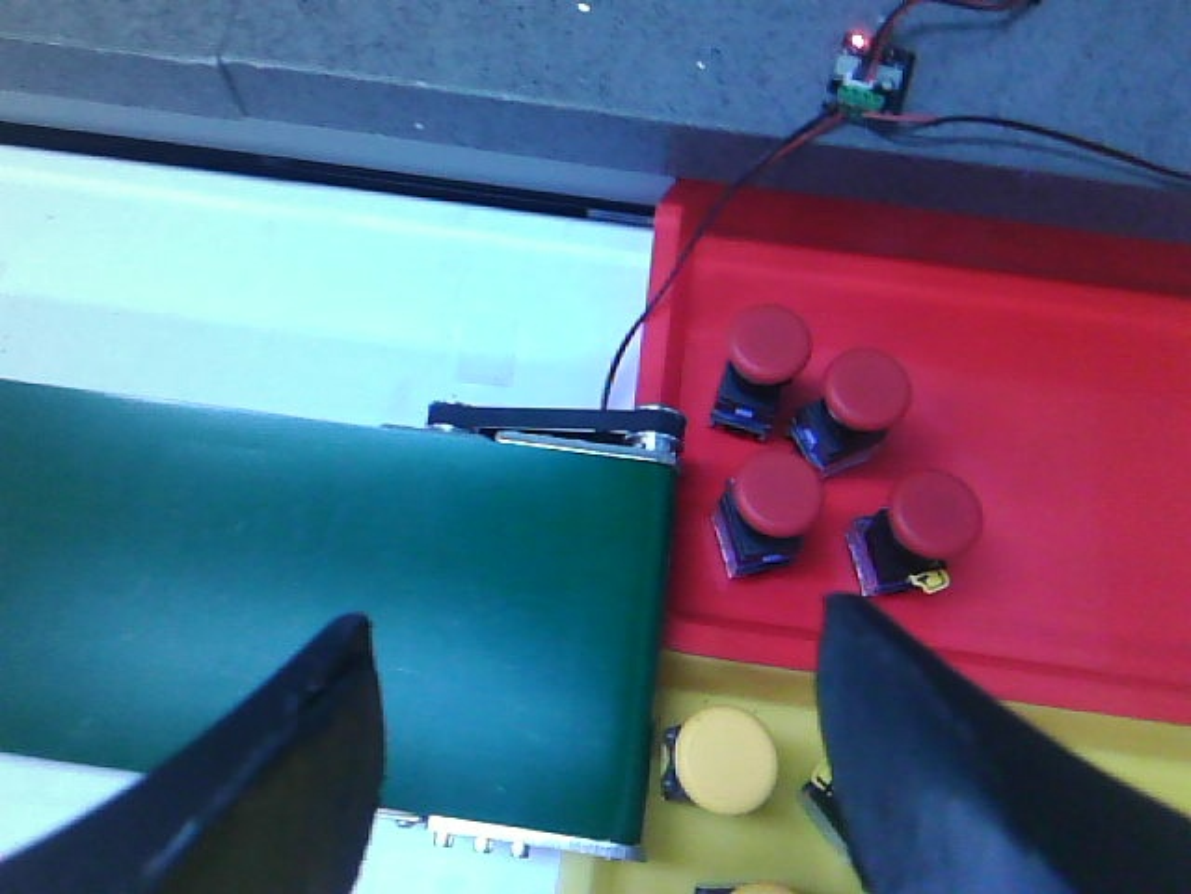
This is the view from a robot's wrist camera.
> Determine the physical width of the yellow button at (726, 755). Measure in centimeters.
3.6 centimetres
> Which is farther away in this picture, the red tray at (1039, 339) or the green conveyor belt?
the red tray
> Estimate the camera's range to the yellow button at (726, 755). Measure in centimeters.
33.5 centimetres
